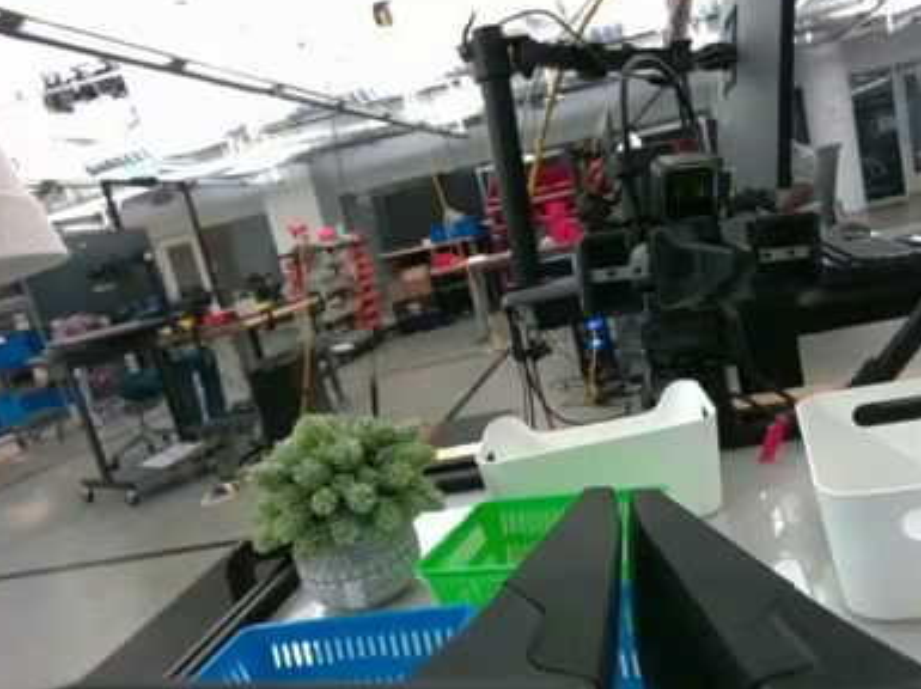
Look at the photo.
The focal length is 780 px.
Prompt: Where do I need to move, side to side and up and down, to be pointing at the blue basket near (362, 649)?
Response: Move 4.7 inches left and 9.2 inches down.

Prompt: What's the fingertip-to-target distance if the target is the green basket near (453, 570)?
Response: 16.5 inches from the fingertips.

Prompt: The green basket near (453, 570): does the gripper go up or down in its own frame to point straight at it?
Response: Move down.

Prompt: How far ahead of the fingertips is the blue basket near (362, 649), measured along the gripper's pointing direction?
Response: I'd say 10.3 inches.

